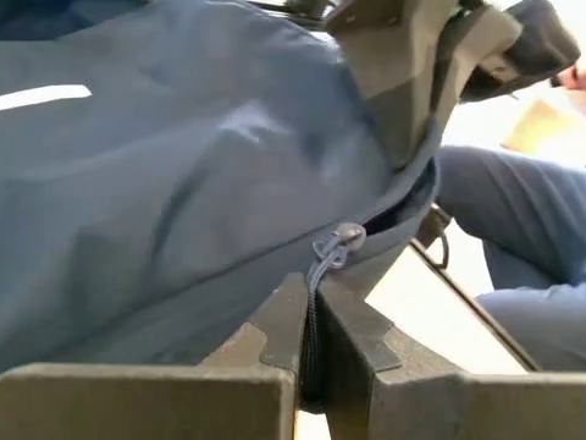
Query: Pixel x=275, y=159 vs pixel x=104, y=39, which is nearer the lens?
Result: pixel x=275, y=159
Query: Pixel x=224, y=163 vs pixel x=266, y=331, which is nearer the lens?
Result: pixel x=266, y=331
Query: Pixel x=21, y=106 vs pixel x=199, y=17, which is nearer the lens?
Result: pixel x=21, y=106
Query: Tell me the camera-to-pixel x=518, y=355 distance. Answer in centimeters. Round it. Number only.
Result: 32
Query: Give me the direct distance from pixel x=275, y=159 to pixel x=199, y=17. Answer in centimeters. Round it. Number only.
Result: 14
